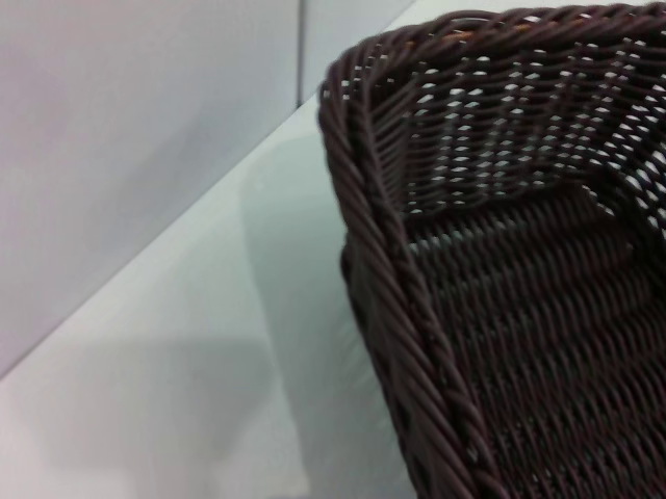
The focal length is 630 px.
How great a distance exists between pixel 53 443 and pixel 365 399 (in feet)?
0.453

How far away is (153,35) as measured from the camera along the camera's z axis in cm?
22.3

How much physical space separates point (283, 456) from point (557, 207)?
197 mm

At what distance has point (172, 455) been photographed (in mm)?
277

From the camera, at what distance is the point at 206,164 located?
1.030ft

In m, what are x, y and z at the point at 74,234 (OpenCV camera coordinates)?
(-0.103, -0.007, 0.261)

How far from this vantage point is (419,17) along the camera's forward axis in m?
0.410

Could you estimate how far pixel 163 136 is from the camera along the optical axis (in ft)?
0.879

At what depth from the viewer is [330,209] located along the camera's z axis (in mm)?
339

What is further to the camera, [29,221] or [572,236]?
[572,236]

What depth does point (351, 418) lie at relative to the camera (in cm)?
29.1

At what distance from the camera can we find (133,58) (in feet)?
0.730

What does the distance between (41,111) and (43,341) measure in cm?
13.3

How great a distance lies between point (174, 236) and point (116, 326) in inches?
2.09

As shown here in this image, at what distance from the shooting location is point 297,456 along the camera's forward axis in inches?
11.06

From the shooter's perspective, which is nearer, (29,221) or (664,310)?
(29,221)

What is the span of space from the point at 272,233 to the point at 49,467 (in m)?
0.146

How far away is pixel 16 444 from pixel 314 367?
0.133m

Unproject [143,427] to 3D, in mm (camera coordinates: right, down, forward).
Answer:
(-81, 78, 282)

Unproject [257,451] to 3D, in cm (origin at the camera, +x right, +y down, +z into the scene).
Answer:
(-3.0, 8.8, 28.1)

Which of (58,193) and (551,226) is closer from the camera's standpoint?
(58,193)
